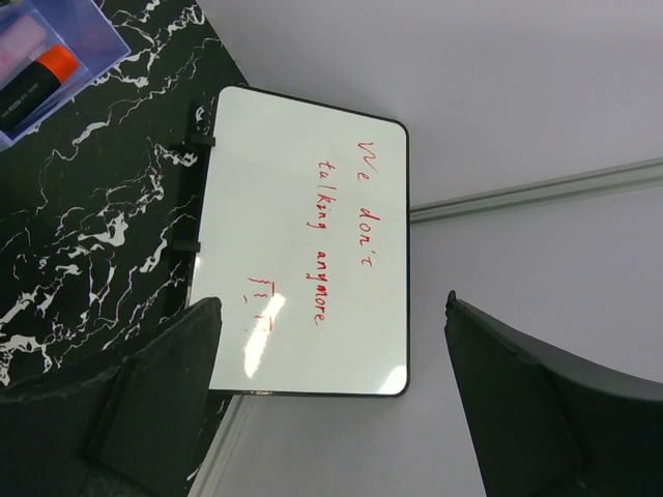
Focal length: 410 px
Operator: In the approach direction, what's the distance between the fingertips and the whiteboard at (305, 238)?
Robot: 28.9 cm.
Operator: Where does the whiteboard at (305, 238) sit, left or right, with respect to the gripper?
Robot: Left.
